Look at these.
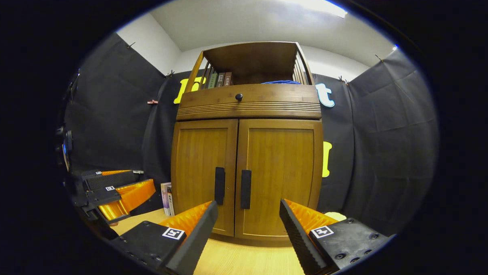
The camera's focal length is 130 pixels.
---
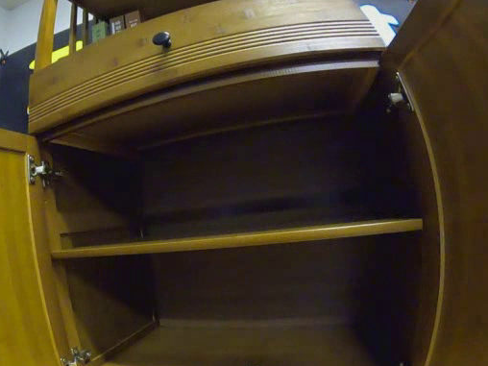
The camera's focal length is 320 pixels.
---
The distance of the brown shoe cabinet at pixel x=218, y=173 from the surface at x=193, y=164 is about 6.1 centimeters.
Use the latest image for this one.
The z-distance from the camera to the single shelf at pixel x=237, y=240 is 35.0 centimeters.
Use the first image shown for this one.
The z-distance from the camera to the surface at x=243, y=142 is 41.7 centimeters.
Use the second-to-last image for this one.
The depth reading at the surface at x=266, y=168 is 38.6 centimeters.
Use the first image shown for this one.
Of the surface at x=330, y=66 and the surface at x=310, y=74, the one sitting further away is the surface at x=330, y=66.
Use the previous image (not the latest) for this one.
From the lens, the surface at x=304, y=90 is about 40.6 centimeters away.
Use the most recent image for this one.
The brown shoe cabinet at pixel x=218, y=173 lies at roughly 65.9 centimeters from the camera.
